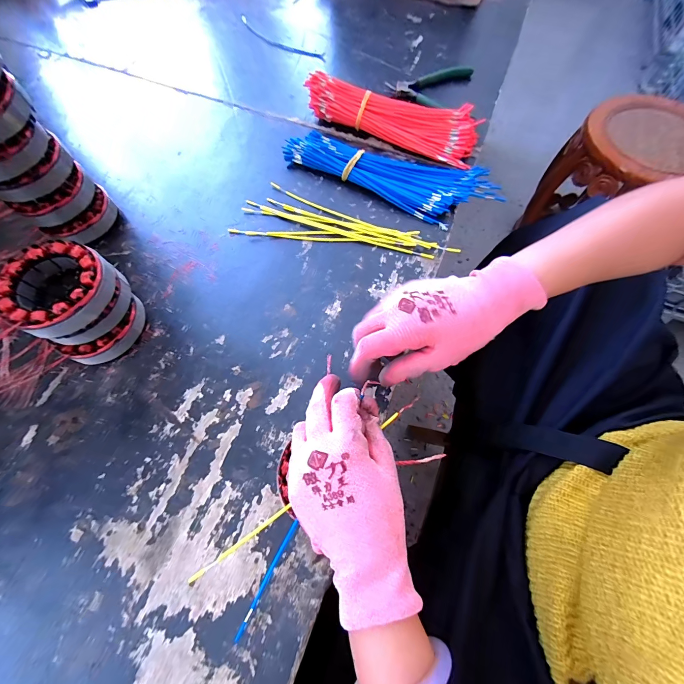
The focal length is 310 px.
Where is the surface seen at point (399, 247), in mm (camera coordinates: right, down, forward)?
(71, -116, 387)

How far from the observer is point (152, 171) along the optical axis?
44.6 cm

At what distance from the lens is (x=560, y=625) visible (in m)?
0.27

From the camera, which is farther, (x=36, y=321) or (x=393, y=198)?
(x=393, y=198)

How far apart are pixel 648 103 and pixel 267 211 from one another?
3.234ft

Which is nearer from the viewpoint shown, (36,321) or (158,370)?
(36,321)

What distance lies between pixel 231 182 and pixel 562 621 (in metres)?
0.60

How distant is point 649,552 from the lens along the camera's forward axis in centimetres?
22.0

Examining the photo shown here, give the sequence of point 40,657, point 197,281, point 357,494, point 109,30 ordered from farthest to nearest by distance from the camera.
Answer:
point 109,30 → point 197,281 → point 40,657 → point 357,494

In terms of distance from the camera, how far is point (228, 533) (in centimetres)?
27.1

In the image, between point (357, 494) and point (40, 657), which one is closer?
point (357, 494)

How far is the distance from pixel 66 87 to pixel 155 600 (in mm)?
723

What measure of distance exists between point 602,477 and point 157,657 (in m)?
0.42

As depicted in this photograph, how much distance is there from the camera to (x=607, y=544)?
25.2 centimetres

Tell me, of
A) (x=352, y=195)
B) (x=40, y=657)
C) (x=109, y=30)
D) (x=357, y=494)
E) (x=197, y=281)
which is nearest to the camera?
(x=357, y=494)

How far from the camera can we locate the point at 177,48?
0.54 meters

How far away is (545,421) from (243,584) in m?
0.38

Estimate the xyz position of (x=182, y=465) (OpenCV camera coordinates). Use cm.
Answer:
(-14.9, 11.6, 29.5)

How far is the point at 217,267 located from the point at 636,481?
18.28 inches

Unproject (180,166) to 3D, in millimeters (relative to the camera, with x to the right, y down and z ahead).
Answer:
(-231, -251, 450)

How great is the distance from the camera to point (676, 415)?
368 millimetres

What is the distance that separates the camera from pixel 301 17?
61.3 cm

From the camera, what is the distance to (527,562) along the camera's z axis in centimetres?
32.2
